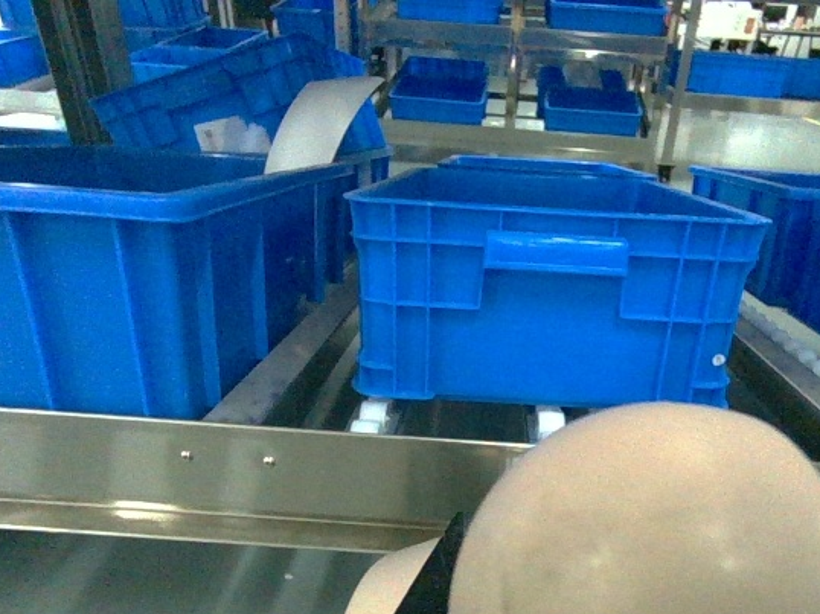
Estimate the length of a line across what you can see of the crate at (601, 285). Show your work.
True size ≈ 28.8 cm
Opposite edges: (361, 274), (741, 292)
Size in the image = √((741 − 361)² + (292 − 274)²) = 380 px
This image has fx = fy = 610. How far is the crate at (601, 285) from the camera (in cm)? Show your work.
Depth = focal length × true size / size in the image = 610 × 28.8 / 380 = 46.2 cm
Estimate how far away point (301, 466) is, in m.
0.445
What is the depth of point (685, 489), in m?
0.076
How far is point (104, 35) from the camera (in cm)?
89.0
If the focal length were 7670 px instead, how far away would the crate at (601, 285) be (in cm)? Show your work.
Depth = focal length × true size / size in the image = 7670 × 28.8 / 380 = 581.3 cm
